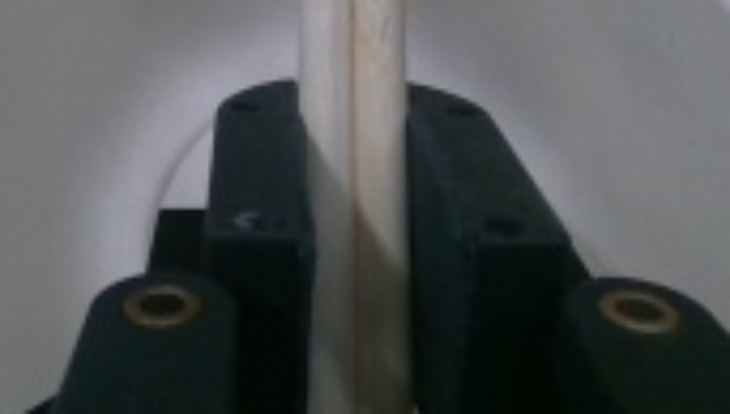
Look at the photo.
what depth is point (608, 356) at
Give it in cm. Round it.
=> 7 centimetres
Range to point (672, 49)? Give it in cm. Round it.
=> 13 centimetres
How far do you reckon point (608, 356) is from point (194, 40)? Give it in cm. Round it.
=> 10 centimetres
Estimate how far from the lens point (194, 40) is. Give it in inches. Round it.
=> 6 inches
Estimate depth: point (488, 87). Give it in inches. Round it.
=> 6 inches
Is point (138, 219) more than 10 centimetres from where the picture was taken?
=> yes
